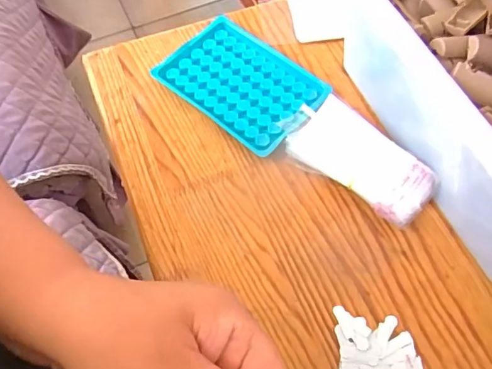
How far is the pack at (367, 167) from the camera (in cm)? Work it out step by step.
Endpoints: (295, 113), (421, 209)
True span ≈ 12.3 cm
Span in pixels = sqrt((421 - 295)^2 + (209 - 113)^2) = 158 px
Focal length ≈ 470 px
Distance from the camera = focal length * true span / span in pixels = 470 * 12.3 / 158 = 36.6 cm
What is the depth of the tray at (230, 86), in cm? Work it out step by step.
Endpoints: (171, 54), (285, 139)
True span ≈ 12.5 cm
Span in pixels = sqrt((285 - 171)^2 + (139 - 54)^2) = 142 px
Distance from the camera = focal length * true span / span in pixels = 470 * 12.5 / 142 = 41.4 cm
